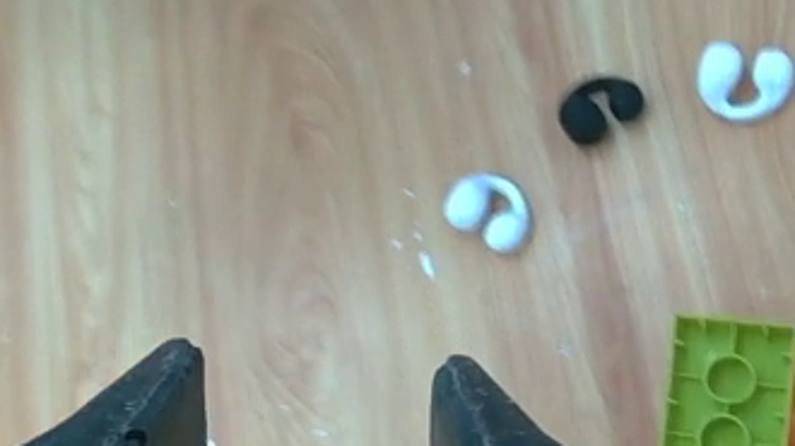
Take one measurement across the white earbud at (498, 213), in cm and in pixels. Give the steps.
Real span ≈ 2.8 cm
Edge pixels: (454, 187), (529, 231)
Apparent span = √((529 - 454)² + (231 - 187)²) = 87 px
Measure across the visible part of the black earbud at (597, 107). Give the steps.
Real span ≈ 2.6 cm
Edge pixels: (565, 128), (634, 84)
Apparent span = √((634 - 565)² + (128 - 84)²) = 82 px
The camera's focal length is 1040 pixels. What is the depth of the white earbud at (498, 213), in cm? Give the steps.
Depth = focal length × real span / apparent span = 1040 × 2.8 / 87 = 33.5 cm
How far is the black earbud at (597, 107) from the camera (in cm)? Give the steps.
Depth = focal length × real span / apparent span = 1040 × 2.6 / 82 = 33.0 cm
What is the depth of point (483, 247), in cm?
34.1
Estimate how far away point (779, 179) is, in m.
0.312
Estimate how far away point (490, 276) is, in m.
0.338
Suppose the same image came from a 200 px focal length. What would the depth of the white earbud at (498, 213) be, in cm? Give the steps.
Depth = focal length × real span / apparent span = 200 × 2.8 / 87 = 6.4 cm
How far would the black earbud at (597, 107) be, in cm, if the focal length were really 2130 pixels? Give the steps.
Depth = focal length × real span / apparent span = 2130 × 2.6 / 82 = 67.5 cm
